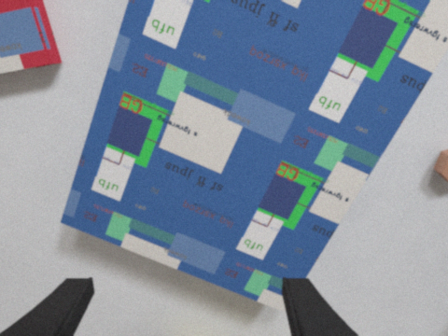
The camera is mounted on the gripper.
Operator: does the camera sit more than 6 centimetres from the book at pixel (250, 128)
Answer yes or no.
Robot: Yes
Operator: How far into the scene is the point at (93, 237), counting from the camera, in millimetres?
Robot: 202 millimetres.
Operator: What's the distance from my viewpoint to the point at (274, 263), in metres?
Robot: 0.173 metres, roughly.
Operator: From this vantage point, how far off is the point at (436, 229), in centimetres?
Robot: 18.8 centimetres, roughly.
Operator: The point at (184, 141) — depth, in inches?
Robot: About 6.1 inches from the camera.
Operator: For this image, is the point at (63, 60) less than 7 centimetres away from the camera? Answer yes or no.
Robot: No
